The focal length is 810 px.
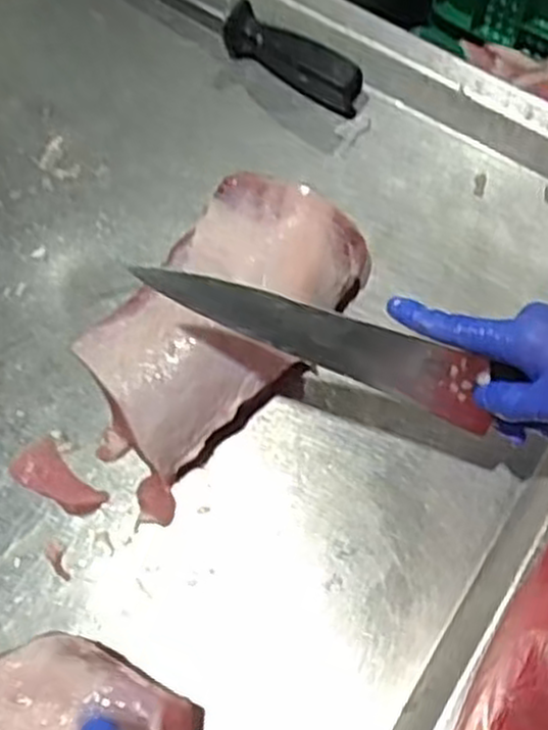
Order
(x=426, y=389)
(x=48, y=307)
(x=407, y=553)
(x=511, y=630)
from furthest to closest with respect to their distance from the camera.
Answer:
(x=48, y=307), (x=407, y=553), (x=426, y=389), (x=511, y=630)

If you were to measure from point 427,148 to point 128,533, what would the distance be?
1.298ft

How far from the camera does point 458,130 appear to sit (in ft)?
2.287

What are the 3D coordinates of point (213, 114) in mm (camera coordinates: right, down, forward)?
(-47, -202, 726)

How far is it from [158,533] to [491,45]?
0.869 meters

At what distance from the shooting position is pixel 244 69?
0.733 meters

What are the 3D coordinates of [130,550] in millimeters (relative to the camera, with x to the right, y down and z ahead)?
(-105, 137, 595)

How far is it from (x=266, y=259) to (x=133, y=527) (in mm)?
218

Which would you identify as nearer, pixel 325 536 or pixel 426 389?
pixel 426 389

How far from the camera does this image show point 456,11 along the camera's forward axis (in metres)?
1.177

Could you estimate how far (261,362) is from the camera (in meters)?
0.598

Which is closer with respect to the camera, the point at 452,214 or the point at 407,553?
the point at 407,553

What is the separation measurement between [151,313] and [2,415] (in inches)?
5.98

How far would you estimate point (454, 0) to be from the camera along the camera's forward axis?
1164mm

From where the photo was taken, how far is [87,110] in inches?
28.91

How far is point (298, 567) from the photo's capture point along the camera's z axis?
1.879 ft

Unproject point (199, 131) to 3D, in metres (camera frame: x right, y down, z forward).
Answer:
(-0.058, -0.188, 0.722)

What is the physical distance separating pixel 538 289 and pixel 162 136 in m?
0.334

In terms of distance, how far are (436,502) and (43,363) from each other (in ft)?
1.054

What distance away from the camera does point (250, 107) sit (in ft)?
2.379

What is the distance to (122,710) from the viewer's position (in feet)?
1.597

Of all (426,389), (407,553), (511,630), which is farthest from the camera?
(407,553)

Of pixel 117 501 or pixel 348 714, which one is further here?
pixel 117 501
